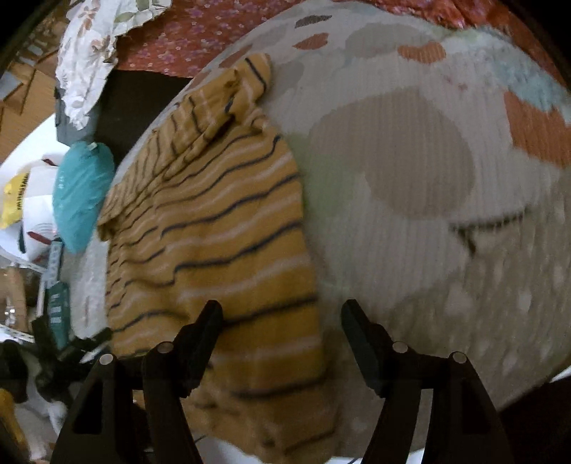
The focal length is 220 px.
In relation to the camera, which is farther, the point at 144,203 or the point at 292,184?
the point at 144,203

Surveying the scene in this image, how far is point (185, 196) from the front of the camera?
0.200 meters

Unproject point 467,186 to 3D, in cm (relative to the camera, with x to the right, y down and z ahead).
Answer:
(10.0, -3.2, 8.4)

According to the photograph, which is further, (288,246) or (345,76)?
(345,76)

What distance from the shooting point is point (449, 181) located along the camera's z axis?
0.300 feet

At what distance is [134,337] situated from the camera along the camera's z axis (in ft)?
0.630

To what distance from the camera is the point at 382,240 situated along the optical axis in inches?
4.31

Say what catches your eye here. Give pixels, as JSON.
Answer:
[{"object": "teal bag", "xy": [80, 193]}, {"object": "white floral fabric", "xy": [93, 46]}]

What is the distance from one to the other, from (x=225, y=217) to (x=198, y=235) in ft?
0.084

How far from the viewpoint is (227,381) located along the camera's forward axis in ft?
0.353

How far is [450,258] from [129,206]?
1.279ft

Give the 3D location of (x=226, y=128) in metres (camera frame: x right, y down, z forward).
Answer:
(-0.061, -0.128, 0.211)

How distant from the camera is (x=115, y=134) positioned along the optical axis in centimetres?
48.3

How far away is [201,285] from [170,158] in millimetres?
196

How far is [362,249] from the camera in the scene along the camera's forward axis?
0.114 m

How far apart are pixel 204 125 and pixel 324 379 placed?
278 millimetres

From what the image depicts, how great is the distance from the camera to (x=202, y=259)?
14.7 centimetres
